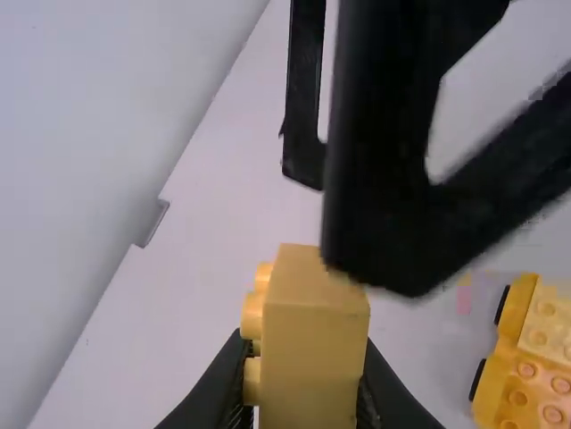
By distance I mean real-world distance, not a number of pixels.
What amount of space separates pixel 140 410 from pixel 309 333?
343 millimetres

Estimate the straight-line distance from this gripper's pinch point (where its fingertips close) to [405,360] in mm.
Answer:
179

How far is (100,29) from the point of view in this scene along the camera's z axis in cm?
38.3

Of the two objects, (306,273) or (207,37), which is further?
(207,37)

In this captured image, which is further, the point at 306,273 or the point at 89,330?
the point at 89,330

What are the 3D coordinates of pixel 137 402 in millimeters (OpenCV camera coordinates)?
(-150, 178, 333)

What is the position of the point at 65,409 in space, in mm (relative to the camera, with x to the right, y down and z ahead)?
(-247, 208, 374)

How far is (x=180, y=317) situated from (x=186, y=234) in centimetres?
9.6

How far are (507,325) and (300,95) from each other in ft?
0.605

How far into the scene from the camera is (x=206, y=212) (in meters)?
0.402

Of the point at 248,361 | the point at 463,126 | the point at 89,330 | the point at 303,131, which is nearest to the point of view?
the point at 248,361

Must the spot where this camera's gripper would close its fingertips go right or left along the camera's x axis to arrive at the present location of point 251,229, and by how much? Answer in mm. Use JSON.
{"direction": "left", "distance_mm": 44}

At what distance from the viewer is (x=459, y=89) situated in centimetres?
31.4

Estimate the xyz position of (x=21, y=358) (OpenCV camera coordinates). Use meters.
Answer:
(-0.313, 0.162, 0.398)

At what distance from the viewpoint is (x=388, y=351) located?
0.819 feet

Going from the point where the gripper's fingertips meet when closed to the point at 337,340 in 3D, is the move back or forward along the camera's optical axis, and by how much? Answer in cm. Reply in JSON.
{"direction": "back", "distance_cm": 3.1}

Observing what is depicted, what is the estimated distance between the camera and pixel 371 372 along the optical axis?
66mm

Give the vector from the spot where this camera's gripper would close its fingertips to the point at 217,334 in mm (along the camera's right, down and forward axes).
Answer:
(-71, 74, 229)

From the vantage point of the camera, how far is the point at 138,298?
15.55 inches

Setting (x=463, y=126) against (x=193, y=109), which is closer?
(x=463, y=126)

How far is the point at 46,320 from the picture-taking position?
409 millimetres

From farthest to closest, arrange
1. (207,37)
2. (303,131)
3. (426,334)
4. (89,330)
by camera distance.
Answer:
1. (207,37)
2. (89,330)
3. (426,334)
4. (303,131)

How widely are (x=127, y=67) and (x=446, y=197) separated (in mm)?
467

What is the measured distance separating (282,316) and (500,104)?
307 millimetres

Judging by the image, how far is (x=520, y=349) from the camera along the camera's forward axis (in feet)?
0.610

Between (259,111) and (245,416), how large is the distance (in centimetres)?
40.1

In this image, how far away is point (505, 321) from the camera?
7.82 inches
